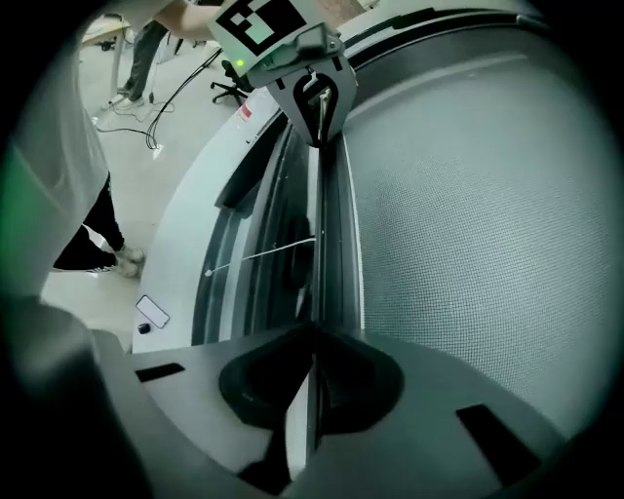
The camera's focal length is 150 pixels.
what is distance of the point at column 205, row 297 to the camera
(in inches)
Roughly 24.7 inches.
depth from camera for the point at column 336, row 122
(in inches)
It's 5.8 inches away.
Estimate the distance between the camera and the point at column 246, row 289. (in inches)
The point at column 246, row 289 sits about 7.8 inches away.
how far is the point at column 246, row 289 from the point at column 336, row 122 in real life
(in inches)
They're about 10.0 inches apart.
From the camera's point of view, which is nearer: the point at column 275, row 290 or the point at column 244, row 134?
The point at column 275, row 290, by the look of it.
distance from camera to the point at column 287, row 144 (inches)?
I'd say 11.6 inches.
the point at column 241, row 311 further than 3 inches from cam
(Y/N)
Y
